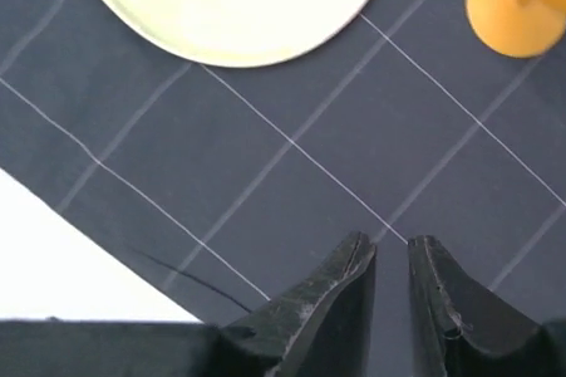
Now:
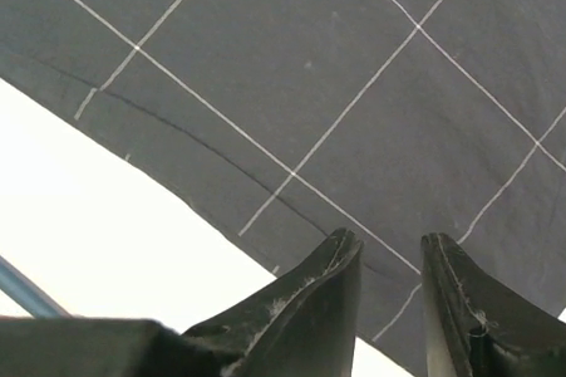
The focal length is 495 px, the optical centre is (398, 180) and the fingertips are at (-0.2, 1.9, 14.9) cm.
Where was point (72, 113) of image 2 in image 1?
[160, 286]
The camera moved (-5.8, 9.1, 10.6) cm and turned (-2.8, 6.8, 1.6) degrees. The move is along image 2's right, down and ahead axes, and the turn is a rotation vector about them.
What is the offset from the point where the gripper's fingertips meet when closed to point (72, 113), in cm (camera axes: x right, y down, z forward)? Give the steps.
Same point in image 1: (160, 286)
Lens distortion: small
With the camera's turn undone = (160, 286) rotated by (2.8, -6.8, -1.6) degrees = (89, 275)
Disparity in y = 275 - 113 = 162 px
Pixels from centre = 275 - 180 = 95 px
Depth = (focal length · move down - pixels from centre · move ahead) / disparity = (495 · 9.1 - 95 · 10.6) / 162 = (4504.5 - 1007) / 162 = 3497.5 / 162 = 21.6 cm
Right of the camera ≈ -14.5 cm
Down from the camera ≈ -2.9 cm
Offset = (right, down, depth) - fingertips = (-14.5, -2.9, 21.6) - (-0.2, 1.9, 14.9) = (-14.3, -4.8, 6.7) cm
Between the fingers? no
